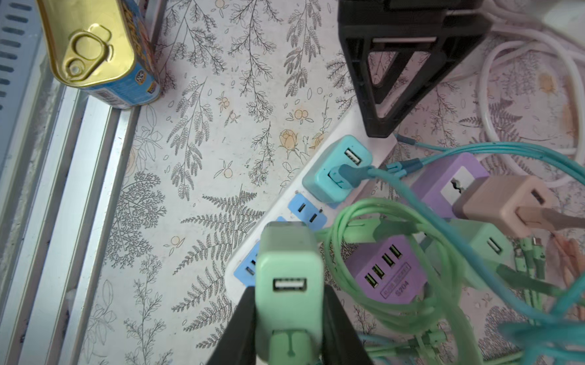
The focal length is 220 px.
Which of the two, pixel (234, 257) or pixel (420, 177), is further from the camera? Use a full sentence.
Of pixel (234, 257) and pixel (420, 177), the more remote from the camera is pixel (420, 177).
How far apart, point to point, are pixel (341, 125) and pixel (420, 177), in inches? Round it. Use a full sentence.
The distance from pixel (341, 125) to pixel (420, 177) is 4 inches.
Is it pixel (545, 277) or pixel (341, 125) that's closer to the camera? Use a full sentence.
When pixel (545, 277) and pixel (341, 125) are compared by distance to the camera, the closer is pixel (341, 125).
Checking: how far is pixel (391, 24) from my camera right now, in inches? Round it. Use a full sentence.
From the viewpoint of this photo, pixel (391, 24) is 4 inches away.
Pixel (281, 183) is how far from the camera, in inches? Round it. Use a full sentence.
In this image, the depth of pixel (281, 183) is roughly 9 inches.
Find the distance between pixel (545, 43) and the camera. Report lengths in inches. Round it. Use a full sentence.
Pixel (545, 43) is at a depth of 10 inches.
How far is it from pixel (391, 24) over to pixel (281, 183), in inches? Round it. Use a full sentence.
The 3D distance between pixel (391, 24) and pixel (281, 183) comes to 6 inches.
